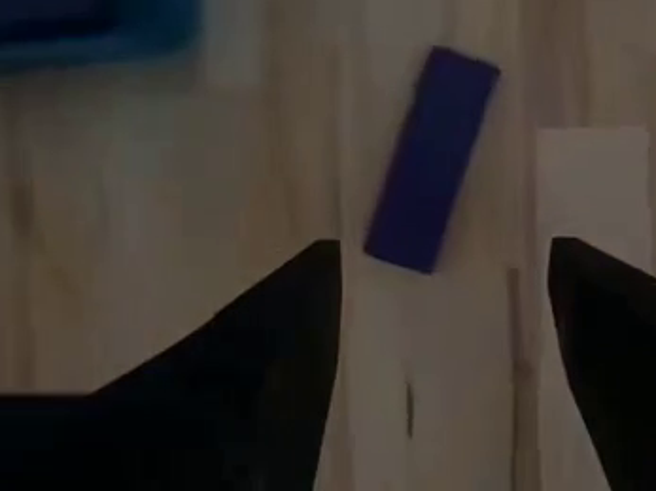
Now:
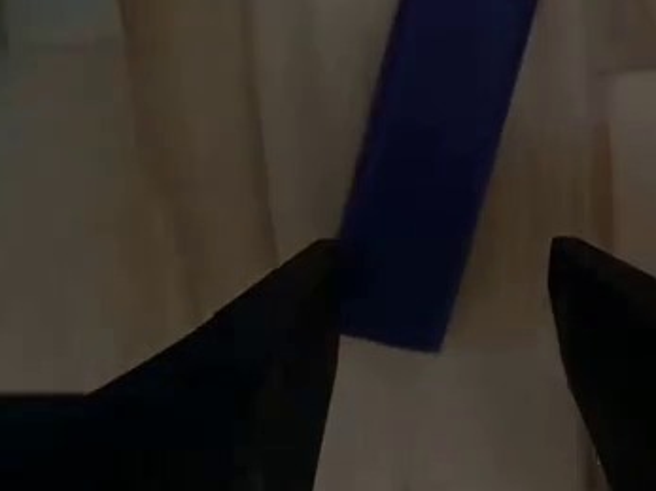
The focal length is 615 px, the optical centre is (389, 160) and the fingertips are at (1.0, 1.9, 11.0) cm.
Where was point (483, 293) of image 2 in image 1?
[458, 244]
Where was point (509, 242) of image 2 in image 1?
[475, 217]
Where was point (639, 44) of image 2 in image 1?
[554, 112]
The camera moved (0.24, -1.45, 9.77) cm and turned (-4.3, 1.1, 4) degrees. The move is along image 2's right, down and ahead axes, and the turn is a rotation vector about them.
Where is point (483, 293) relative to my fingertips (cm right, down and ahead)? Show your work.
In image 1: (458, 244)
Lens distortion: small
With the camera's turn undone = (458, 244) rotated by (4.3, -1.1, -4) degrees = (450, 193)
Parallax in y = 193 - 293 = -100 px
Pixels from centre = 193 - 160 = 33 px
Depth = (focal length * move down - pixels from centre * move ahead) / parallax = (615 * (-1.45) - 33 * 9.77) / (-100) = (-891.75 - 322.41) / (-100) = -1214.16 / (-100) = 12.1 cm
Right of the camera = (x - centre x) * depth / focal length = (483 - 389) * 12.1 / 615 = 1.8 cm
Down from the camera = (y - centre y) * depth / focal length = (293 - 160) * 12.1 / 615 = 2.6 cm
Offset = (right, down, depth) - fingertips = (1.8, 2.6, 12.1) - (1.0, 1.9, 11.0) = (0.8, 0.7, 1.1) cm
Would the fingertips close on that exact spot? maybe
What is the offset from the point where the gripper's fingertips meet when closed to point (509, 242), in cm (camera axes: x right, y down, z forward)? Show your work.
In image 1: (475, 217)
Lens distortion: small
With the camera's turn undone = (475, 217) rotated by (4.3, -1.1, -4) degrees = (465, 165)
Parallax in y = 165 - 242 = -77 px
Pixels from centre = 165 - 160 = 5 px
Depth = (focal length * move down - pixels from centre * move ahead) / parallax = (615 * (-1.45) - 5 * 9.77) / (-77) = (-891.75 - 48.85) / (-77) = -940.6 / (-77) = 12.2 cm
Right of the camera = (x - centre x) * depth / focal length = (509 - 389) * 12.2 / 615 = 2.4 cm
Down from the camera = (y - centre y) * depth / focal length = (242 - 160) * 12.2 / 615 = 1.6 cm
Offset = (right, down, depth) - fingertips = (2.4, 1.6, 12.2) - (1.0, 1.9, 11.0) = (1.4, -0.3, 1.2) cm
Would the fingertips close on that exact spot? maybe
